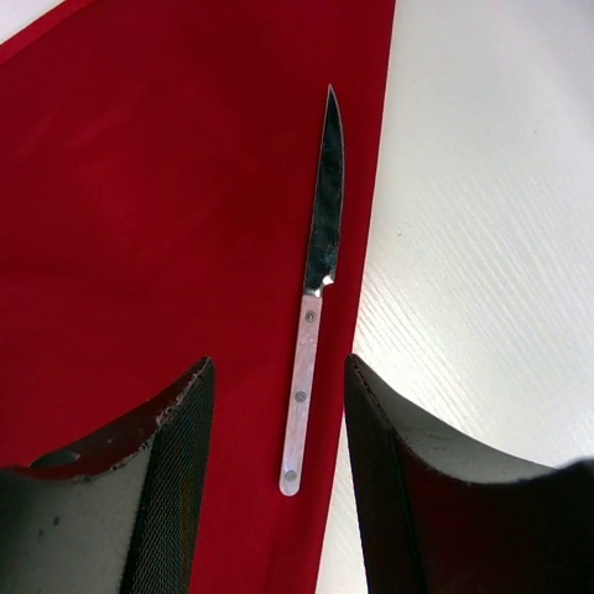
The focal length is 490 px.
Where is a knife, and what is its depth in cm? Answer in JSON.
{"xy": [327, 210], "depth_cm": 27.9}
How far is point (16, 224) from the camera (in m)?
0.257
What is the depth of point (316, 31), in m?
0.274
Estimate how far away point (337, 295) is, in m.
0.283
